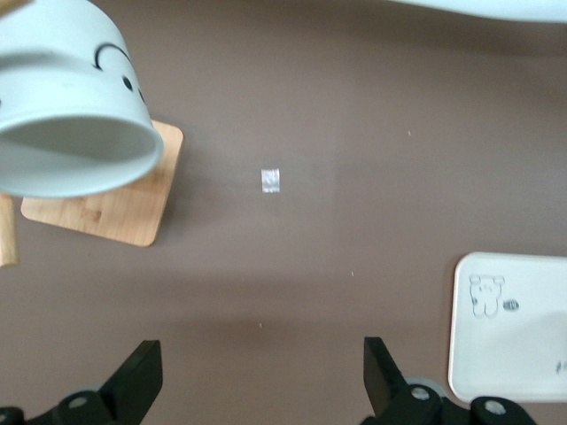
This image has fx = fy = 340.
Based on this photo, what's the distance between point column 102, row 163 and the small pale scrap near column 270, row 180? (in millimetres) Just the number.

252

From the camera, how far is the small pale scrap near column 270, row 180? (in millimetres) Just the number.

467

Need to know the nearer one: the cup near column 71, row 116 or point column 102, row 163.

cup near column 71, row 116

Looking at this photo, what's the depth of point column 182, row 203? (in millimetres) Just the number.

449

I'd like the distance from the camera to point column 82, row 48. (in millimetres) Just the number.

175

